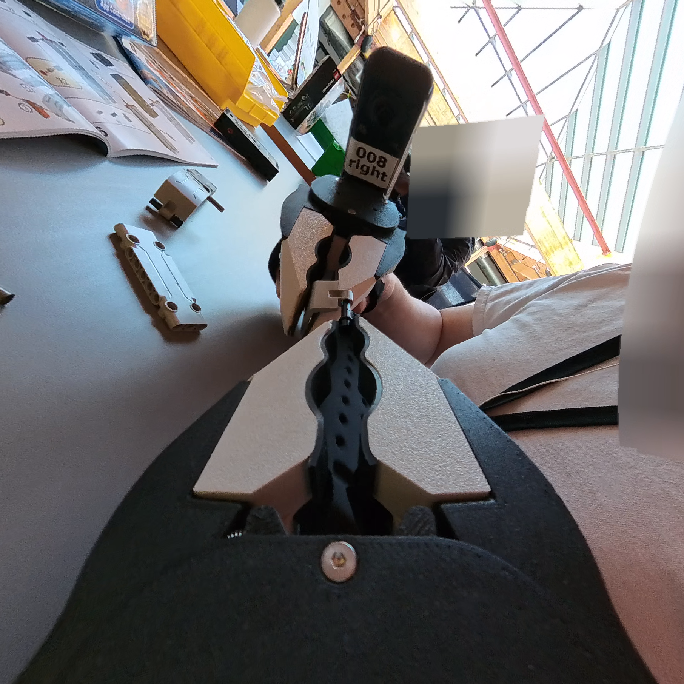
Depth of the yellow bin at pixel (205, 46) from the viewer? 523mm
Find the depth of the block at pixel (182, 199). 225mm
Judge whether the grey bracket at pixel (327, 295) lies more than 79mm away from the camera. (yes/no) yes
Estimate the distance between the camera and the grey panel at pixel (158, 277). 178mm
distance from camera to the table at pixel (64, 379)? 117mm
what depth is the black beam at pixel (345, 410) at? 225mm
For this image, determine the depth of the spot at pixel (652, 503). 184mm
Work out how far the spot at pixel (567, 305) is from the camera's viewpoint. 318mm
